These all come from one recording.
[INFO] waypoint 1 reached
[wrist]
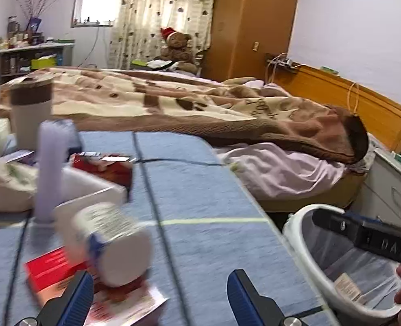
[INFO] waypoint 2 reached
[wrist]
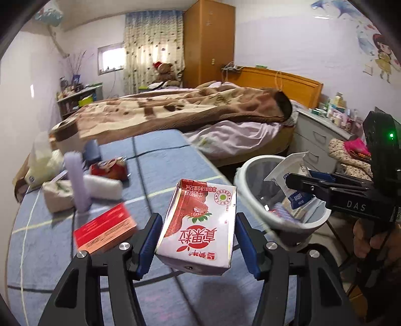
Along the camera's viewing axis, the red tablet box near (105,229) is 19.3 cm out.
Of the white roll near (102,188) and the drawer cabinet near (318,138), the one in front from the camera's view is the white roll.
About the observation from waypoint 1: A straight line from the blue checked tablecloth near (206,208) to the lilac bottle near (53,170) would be 20.0 cm long.
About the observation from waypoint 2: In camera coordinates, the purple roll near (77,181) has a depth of 20.9 cm.
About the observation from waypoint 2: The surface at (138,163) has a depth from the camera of 35.6 cm.
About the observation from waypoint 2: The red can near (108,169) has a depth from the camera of 27.3 cm.
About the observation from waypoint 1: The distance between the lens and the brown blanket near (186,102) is 101.4 cm.
